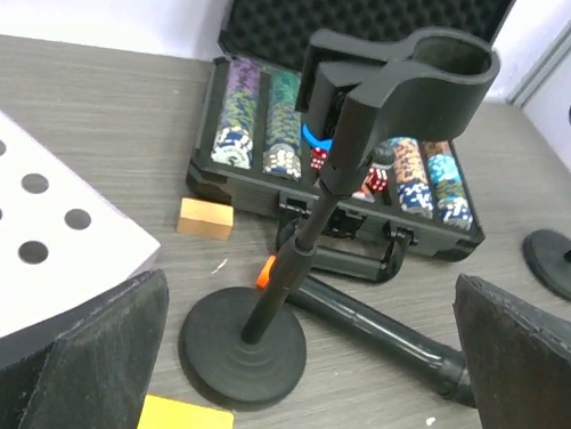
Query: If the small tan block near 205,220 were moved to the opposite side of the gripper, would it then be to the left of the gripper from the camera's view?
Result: no
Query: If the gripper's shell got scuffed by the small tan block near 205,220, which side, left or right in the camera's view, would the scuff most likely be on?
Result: left
